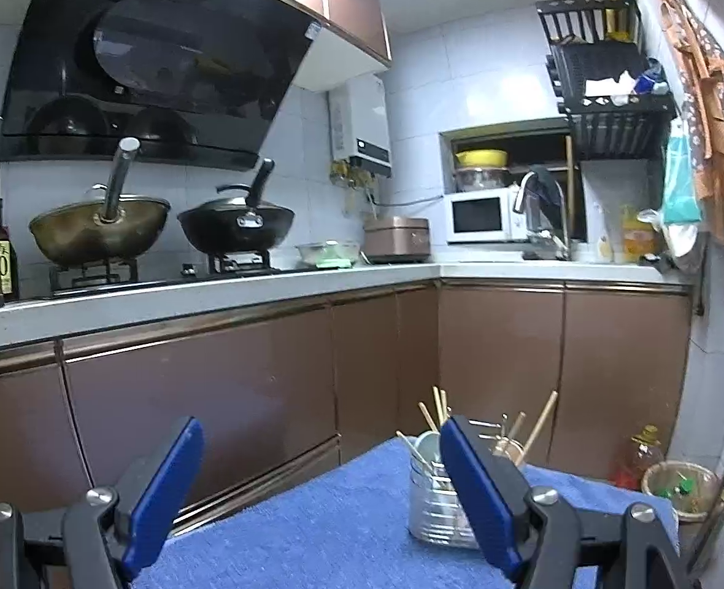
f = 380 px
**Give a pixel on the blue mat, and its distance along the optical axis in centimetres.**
[316, 579], 35.2 centimeters

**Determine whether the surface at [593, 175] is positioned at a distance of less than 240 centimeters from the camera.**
yep

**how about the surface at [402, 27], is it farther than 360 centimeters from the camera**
nope

